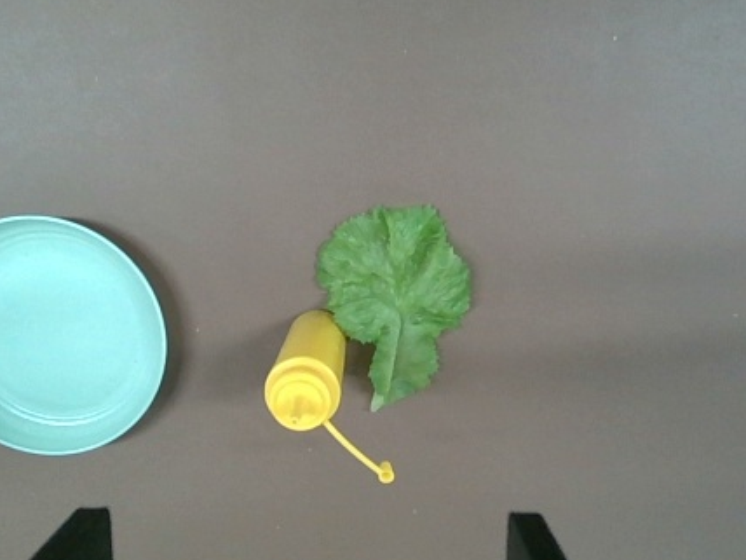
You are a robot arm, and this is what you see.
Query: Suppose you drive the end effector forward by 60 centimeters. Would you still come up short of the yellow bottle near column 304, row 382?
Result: No.
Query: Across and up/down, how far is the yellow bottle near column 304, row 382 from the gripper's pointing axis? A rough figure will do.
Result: Left 2 centimeters; down 3 centimeters.
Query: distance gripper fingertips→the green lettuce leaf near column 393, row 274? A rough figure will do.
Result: Approximately 38 centimeters.
